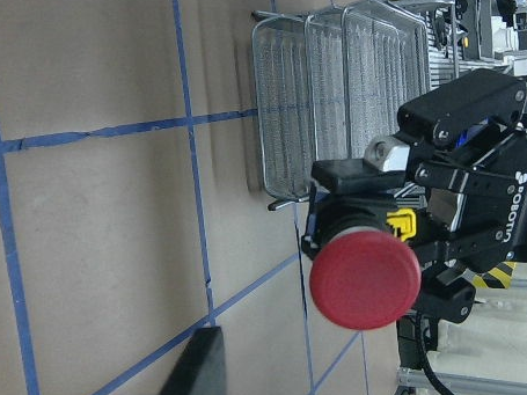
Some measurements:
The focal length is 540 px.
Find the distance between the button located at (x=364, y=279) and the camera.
approx. 8.5 in
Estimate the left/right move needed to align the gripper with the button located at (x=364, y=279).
0.2 in to the left
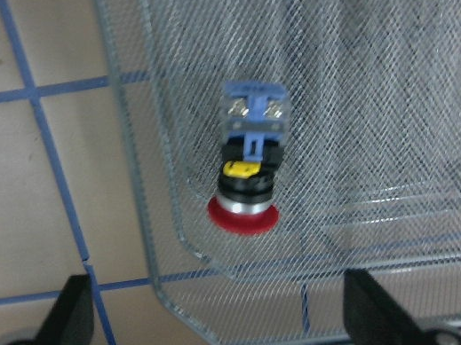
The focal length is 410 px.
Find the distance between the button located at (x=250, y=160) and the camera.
approx. 11.4 in
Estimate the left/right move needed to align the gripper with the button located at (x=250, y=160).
1.3 in to the right
